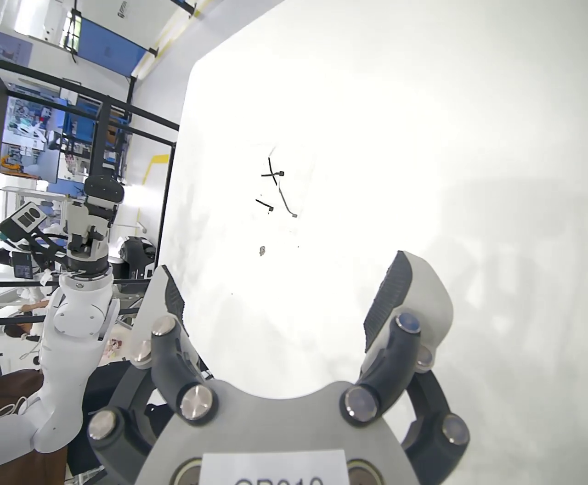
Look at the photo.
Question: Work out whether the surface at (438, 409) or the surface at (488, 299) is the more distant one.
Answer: Looking at the surface at (438, 409) and the surface at (488, 299), the one further back is the surface at (488, 299).

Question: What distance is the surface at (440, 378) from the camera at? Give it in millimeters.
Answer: The camera sees the surface at (440, 378) at a depth of 150 mm.

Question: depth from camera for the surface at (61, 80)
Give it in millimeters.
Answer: In this image, the depth of the surface at (61, 80) is roughly 529 mm.

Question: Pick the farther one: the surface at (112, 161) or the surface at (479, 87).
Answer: Comparing the surface at (112, 161) with the surface at (479, 87), the object at greater depth is the surface at (112, 161).

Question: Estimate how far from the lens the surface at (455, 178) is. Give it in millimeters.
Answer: The surface at (455, 178) is at a depth of 155 mm.

